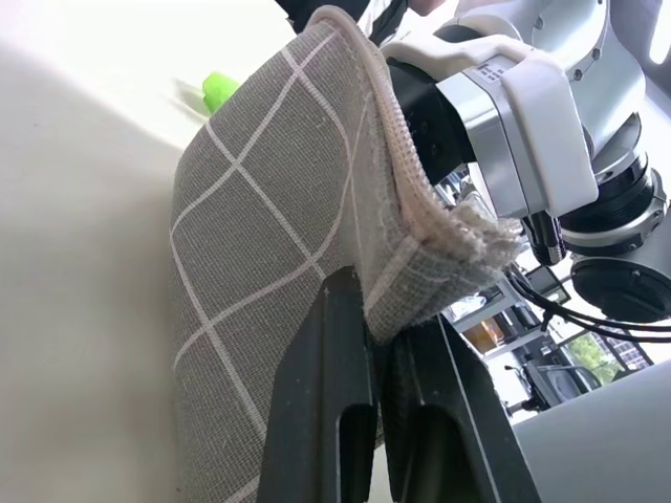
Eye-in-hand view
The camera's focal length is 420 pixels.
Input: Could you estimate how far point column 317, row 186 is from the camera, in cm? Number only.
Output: 11.2
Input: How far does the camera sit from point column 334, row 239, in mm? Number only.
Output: 104
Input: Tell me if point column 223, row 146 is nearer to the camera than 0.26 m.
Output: Yep.
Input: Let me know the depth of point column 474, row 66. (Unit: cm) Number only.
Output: 11.2
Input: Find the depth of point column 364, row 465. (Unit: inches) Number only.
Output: 2.5
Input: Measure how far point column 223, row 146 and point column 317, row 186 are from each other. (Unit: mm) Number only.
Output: 45
